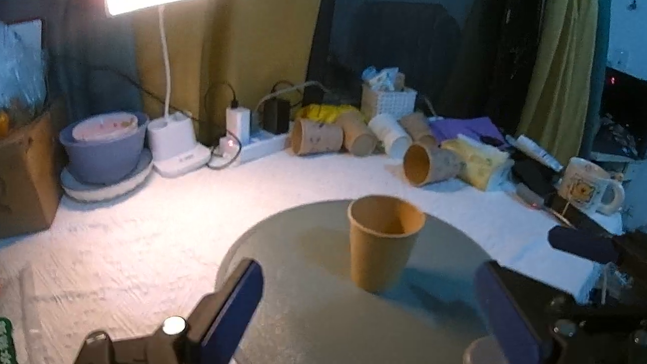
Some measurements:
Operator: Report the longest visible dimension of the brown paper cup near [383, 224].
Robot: ~9.3 centimetres
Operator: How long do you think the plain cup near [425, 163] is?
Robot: ~10.1 centimetres
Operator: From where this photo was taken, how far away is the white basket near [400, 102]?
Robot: ~65.0 centimetres
